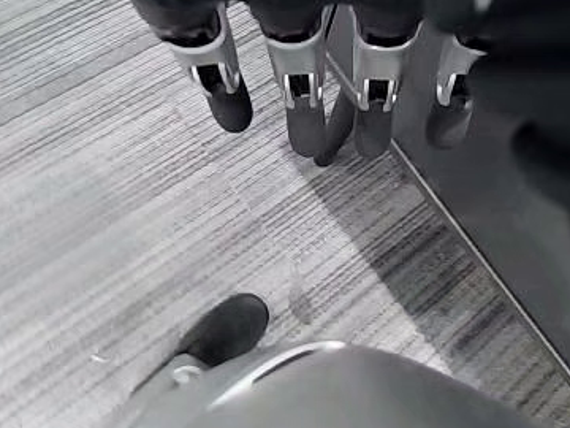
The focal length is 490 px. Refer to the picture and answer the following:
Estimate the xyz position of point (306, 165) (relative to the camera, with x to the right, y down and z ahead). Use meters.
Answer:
(0.029, -0.062, 0.632)

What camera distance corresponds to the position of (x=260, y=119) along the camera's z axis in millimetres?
637

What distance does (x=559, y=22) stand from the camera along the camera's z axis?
4.6 cm

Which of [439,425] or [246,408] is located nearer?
[439,425]

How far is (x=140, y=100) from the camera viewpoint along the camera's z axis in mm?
634

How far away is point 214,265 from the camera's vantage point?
1.961 ft

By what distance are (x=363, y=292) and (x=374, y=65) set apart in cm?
48.6

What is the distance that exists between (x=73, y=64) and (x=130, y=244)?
0.233 meters

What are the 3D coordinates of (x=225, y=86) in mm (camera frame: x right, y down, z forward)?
(-18, -41, 162)

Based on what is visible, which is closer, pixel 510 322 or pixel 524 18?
pixel 524 18

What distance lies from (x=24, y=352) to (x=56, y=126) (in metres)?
0.256

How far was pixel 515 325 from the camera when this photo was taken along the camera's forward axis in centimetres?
62.5

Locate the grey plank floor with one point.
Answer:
[8, 205]

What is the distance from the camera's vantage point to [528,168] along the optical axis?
6.3 cm

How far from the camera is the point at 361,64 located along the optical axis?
151 millimetres

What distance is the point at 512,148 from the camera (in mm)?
70

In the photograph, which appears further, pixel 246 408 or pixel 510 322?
pixel 510 322

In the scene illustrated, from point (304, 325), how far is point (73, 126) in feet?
1.181
